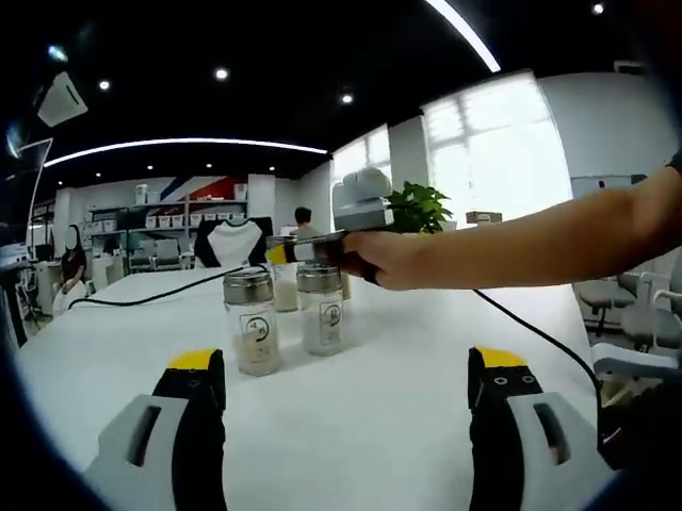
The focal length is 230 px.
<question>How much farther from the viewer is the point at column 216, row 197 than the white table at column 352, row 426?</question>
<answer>The point at column 216, row 197 sits 4195 millimetres further back.</answer>
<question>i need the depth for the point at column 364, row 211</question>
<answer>Depth: 248 millimetres.</answer>
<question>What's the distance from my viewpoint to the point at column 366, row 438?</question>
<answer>I'd estimate 97 millimetres.</answer>
